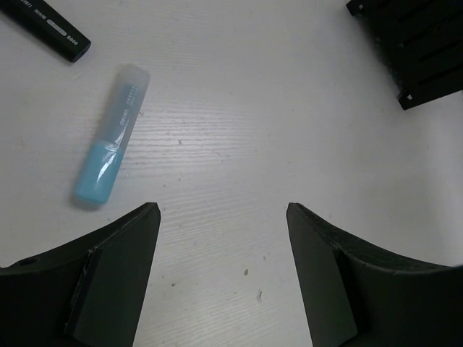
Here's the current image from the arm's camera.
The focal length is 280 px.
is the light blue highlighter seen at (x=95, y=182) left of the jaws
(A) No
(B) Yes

B

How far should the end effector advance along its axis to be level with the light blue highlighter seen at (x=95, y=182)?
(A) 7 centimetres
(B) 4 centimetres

B

